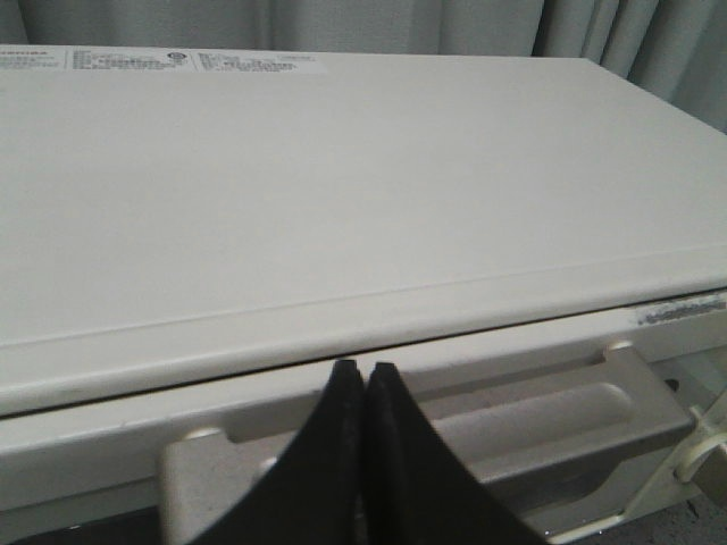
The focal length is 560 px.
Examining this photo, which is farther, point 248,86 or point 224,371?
point 248,86

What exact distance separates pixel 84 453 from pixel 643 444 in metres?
0.152

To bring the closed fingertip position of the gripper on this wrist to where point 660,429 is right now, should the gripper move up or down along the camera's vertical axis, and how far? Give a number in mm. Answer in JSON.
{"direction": "down", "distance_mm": 20}

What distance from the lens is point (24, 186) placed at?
7.80 inches

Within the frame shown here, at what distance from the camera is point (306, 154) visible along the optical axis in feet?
0.793

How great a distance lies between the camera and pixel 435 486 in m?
0.072

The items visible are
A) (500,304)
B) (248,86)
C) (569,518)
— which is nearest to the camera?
(500,304)

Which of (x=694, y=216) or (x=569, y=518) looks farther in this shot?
(x=569, y=518)

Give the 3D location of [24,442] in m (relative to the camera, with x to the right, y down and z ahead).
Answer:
(-0.075, 0.042, 0.124)

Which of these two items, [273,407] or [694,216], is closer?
[273,407]

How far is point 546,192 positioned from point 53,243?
0.187 metres

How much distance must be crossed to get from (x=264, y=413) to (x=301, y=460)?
70 millimetres

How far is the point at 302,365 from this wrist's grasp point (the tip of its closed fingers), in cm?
4.1

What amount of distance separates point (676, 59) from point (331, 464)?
52.3 centimetres

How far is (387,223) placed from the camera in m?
0.206

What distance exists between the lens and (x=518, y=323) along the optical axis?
177 millimetres

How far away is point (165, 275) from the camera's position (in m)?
0.167

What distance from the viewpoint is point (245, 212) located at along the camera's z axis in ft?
0.655

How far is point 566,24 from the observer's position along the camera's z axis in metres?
0.453

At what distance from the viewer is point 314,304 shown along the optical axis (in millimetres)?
164

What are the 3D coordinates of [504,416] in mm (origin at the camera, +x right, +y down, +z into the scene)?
(39, 46, 156)

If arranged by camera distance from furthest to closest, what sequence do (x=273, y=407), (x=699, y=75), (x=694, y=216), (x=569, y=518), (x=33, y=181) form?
(x=699, y=75), (x=569, y=518), (x=694, y=216), (x=33, y=181), (x=273, y=407)

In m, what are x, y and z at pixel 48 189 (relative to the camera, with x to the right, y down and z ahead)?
(-0.111, -0.021, 0.198)

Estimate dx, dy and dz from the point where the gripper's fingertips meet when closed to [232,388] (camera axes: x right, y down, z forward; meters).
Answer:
(-0.033, 0.002, 0.027)

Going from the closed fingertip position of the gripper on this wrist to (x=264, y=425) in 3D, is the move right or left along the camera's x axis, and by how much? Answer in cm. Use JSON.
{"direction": "left", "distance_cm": 2.6}

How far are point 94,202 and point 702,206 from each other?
0.244 metres

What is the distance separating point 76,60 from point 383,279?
22.0 cm
